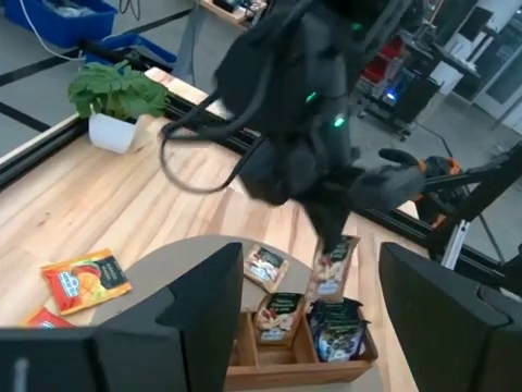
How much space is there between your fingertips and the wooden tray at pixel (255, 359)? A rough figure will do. ~32 centimetres
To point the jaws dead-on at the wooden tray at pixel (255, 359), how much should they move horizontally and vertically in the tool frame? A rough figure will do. 4 centimetres to the left, 24 centimetres down
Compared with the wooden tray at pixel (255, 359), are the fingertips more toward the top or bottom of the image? top
